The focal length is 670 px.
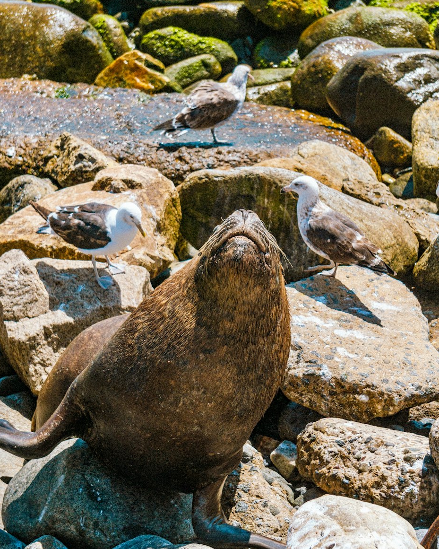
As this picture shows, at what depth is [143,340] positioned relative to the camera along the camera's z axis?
342 cm

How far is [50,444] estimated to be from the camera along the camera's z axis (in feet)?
12.5

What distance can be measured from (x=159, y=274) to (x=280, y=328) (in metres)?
4.41

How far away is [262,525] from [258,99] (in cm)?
1349

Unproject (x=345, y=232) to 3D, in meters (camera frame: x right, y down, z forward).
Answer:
(1.27, -0.42, 6.74)

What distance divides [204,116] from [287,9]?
952 cm

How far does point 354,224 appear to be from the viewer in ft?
23.0

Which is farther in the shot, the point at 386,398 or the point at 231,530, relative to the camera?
the point at 386,398

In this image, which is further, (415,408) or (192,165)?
(192,165)

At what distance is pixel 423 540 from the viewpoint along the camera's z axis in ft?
12.0

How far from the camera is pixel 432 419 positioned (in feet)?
18.3

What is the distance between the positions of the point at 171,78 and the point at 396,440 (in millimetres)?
14947

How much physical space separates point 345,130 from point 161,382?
11230 millimetres

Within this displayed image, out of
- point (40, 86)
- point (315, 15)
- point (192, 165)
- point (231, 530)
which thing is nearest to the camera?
point (231, 530)

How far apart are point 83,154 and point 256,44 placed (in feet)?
41.7

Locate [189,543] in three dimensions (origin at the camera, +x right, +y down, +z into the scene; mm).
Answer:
(-156, 1383, 3468)

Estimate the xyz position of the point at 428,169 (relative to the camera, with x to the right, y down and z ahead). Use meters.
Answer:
(3.10, -1.55, 9.95)

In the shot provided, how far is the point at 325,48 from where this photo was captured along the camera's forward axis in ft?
49.5

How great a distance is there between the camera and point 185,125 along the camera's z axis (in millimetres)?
11120

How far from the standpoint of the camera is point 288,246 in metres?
7.53

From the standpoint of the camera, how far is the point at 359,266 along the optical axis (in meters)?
7.00

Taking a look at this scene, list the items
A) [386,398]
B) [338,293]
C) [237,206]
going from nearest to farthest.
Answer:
[386,398], [338,293], [237,206]

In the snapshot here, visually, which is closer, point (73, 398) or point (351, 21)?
point (73, 398)
